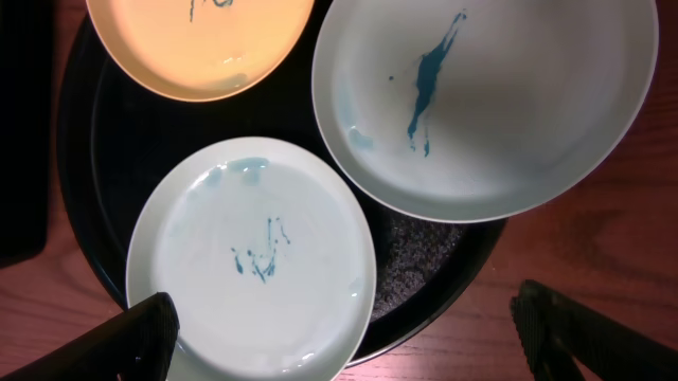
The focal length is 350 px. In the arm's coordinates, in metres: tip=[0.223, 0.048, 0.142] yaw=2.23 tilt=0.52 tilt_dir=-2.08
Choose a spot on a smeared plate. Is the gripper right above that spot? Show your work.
Smeared plate: pixel (250, 243)
Where the gripper would land: (383, 248)
Gap right in the image ≈ -0.095 m
Gap up in the image ≈ 0.001 m
Image right, in the arm's axes = (cos(yaw), sin(yaw)) = (cos(2.23), sin(2.23)) = (-0.612, 0.790)
Image up, in the arm's axes = (-sin(yaw), cos(yaw)) = (-0.790, -0.612)
Move = gap right × image right + gap up × image up = -0.095 × (-0.612, 0.790) + 0.001 × (-0.790, -0.612) = (0.057, -0.076) m
Goal = tip + move = (0.223, 0.048) + (0.057, -0.076) = (0.280, -0.028) m
Distance to move = √(0.057² + (-0.076)²) = 0.095 m
Lined up (within 0.02 m)? 0.095 ≥ 0.02, so no
